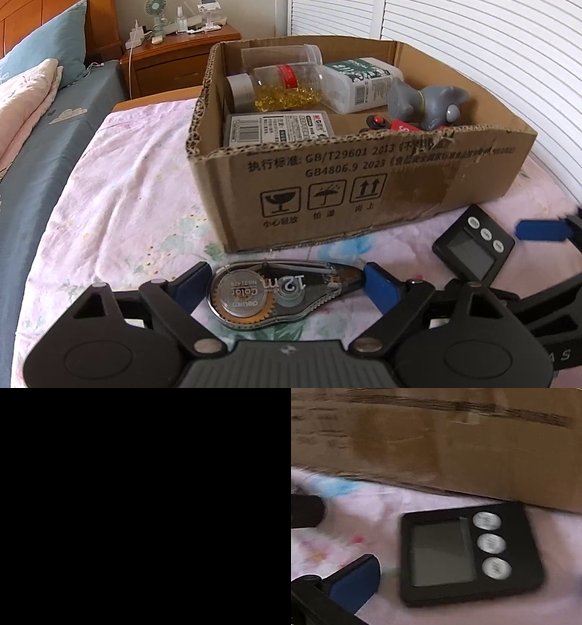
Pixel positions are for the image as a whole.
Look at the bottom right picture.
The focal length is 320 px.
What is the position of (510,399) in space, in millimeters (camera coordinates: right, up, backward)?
(30, 44, -125)

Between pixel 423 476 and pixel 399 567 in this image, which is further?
pixel 423 476

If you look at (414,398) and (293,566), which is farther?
(293,566)

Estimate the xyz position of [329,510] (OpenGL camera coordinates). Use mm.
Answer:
(-64, -3, -186)

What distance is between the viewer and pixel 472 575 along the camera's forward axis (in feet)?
0.473

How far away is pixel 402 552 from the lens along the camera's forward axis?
6.14 inches

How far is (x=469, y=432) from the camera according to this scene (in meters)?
0.145

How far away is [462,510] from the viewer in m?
0.168

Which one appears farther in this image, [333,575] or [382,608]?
[382,608]

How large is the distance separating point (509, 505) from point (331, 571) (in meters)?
0.099

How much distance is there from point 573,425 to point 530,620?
0.087 m

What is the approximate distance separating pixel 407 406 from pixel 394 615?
96 mm

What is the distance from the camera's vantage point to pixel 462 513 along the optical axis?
166 millimetres

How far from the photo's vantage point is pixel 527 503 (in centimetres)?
16.7

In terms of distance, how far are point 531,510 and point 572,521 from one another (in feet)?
0.077

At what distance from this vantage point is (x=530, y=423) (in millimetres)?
130

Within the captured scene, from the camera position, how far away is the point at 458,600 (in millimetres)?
140
